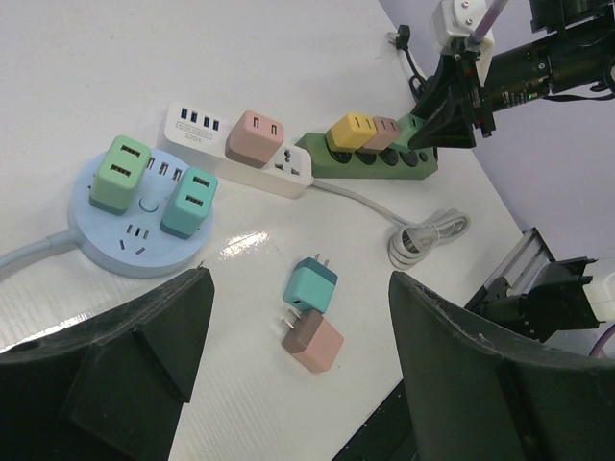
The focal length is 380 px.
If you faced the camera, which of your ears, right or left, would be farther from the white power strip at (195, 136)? left
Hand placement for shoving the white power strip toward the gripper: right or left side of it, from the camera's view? left
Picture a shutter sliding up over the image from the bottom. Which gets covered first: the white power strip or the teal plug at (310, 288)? the teal plug
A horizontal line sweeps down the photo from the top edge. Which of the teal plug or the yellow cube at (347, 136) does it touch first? the yellow cube
